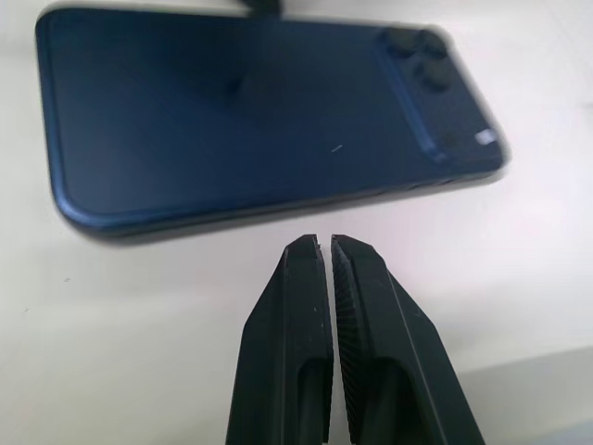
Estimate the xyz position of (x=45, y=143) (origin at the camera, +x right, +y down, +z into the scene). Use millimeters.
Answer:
(-61, -20, 90)

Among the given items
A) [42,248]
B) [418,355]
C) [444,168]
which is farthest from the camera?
[444,168]

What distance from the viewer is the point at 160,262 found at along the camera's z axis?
3.53 inches

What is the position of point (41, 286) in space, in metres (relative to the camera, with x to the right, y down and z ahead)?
(-0.059, 0.015, 0.085)

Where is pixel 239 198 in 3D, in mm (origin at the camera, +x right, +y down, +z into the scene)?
(-14, -6, 96)

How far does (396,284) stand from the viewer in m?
0.072

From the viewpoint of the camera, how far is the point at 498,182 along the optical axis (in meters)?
0.142

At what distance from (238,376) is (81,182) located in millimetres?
62

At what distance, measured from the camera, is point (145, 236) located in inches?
3.63

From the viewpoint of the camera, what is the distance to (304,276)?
7.2cm

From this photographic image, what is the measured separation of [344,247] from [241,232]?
29 millimetres

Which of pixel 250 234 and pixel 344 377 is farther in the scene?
pixel 250 234

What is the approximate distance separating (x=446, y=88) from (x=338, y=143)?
0.059 meters

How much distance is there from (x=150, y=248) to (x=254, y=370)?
47 millimetres

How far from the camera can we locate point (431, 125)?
132mm

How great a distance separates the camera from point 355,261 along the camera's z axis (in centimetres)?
7.6

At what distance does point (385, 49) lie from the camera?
0.460ft

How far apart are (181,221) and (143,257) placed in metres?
0.013

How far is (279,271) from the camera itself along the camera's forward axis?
75 mm

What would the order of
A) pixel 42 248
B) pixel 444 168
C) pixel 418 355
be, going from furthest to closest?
pixel 444 168 → pixel 42 248 → pixel 418 355

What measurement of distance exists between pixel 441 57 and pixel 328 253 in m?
0.103

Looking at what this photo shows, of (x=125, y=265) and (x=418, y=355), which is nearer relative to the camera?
(x=418, y=355)

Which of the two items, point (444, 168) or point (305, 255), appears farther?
point (444, 168)
